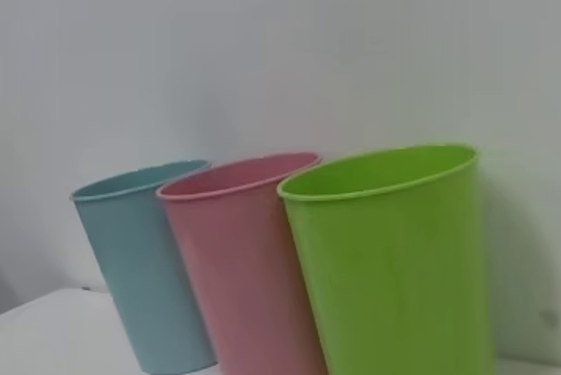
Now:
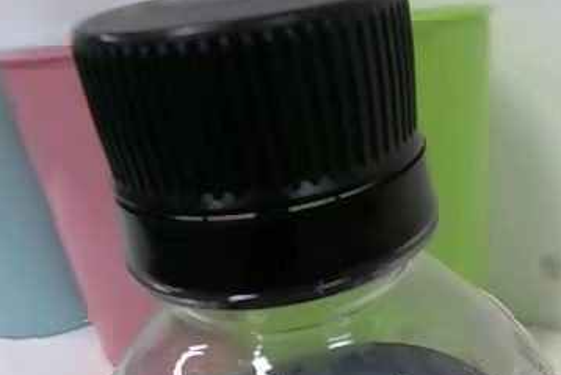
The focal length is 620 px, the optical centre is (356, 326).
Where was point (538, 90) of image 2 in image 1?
[524, 195]
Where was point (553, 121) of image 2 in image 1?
[537, 216]
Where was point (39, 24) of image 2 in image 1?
[176, 146]
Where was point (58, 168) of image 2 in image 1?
[199, 264]
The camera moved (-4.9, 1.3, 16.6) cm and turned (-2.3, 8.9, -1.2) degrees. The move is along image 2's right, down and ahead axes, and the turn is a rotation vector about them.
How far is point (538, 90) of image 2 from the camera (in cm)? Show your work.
Same point in image 1: (524, 195)
Lens distortion: small
With the camera's turn undone = (524, 195) rotated by (2.3, -8.9, 1.2) degrees = (428, 176)
Parallax in x = 428 - 538 = -110 px
Pixels from centre = 428 - 356 = 72 px
Depth = (focal length × move right - pixels from centre × move ahead) / parallax = (620 × (-4.9) - 72 × 16.6) / (-110) = (-3038 - 1195.2) / (-110) = -4233.2 / (-110) = 38.5 cm
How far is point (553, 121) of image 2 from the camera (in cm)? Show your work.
Same point in image 1: (537, 216)
Lens distortion: small
With the camera's turn undone = (537, 216) rotated by (2.3, -8.9, 1.2) degrees = (440, 197)
Parallax in x = 440 - 553 = -113 px
Pixels from centre = 440 - 356 = 84 px
Depth = (focal length × move right - pixels from centre × move ahead) / parallax = (620 × (-4.9) - 84 × 16.6) / (-113) = (-3038 - 1394.4) / (-113) = -4432.4 / (-113) = 39.2 cm
